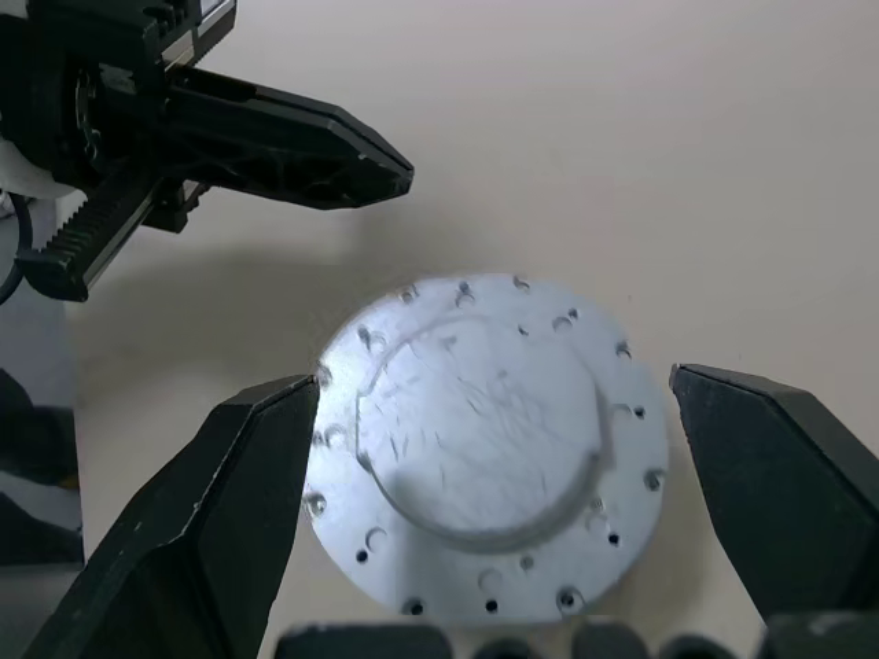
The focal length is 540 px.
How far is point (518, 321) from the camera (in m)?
0.13
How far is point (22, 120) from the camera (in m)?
0.14
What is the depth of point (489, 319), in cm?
13.1
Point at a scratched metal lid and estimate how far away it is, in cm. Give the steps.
Position in the image: (489, 460)
Edges: (469, 623), (509, 275)
Size in pixels = √((509 − 469)² + (623 − 275)²) = 350 px
Actual size ≈ 7.9 cm
Depth = focal length × actual size / size in pixels = 540 × 7.9 / 350 = 12.2 cm
